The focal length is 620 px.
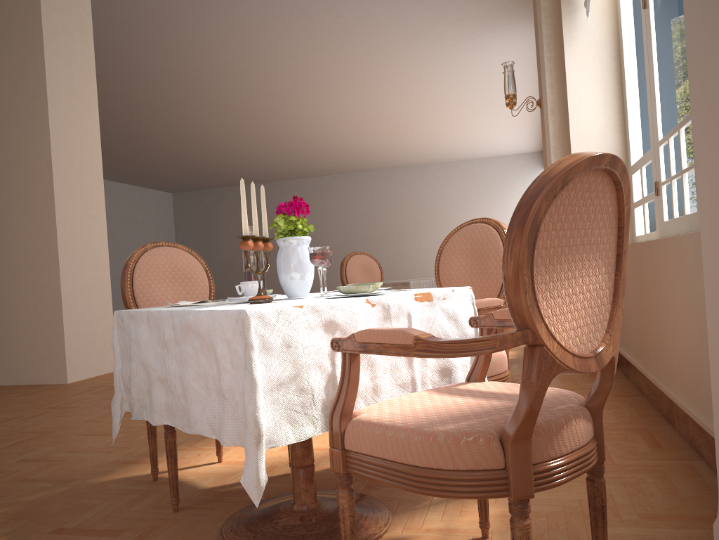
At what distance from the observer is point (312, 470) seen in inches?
72.8

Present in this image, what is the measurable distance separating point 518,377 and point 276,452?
6.40 feet

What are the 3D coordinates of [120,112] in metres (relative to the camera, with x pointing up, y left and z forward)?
(3.00, 4.36, 11.36)

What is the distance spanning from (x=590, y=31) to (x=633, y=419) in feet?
8.81

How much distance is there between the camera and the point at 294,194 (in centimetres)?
2021

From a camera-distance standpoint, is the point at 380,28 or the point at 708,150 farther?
the point at 380,28

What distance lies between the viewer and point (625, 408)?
9.95ft

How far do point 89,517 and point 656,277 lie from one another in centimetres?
245

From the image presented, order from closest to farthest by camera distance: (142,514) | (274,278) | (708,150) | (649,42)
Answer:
(708,150) → (142,514) → (649,42) → (274,278)

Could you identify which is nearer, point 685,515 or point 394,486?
point 394,486

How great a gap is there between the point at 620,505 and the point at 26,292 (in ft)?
16.6

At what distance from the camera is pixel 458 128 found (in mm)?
14516

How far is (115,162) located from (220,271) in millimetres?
6133

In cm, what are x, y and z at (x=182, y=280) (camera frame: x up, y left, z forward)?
(-1, 73, 255)

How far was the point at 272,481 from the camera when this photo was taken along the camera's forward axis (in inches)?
90.0

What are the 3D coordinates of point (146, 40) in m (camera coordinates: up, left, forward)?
(3.10, 2.79, 8.16)

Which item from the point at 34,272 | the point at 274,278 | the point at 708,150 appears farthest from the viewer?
the point at 274,278

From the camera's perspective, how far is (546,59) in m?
4.43

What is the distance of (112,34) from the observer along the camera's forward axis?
311 inches

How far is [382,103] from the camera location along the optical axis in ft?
39.3

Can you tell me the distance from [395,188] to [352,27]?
11229mm

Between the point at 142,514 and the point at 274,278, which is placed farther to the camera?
the point at 274,278

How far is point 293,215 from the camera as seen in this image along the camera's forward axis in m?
1.77
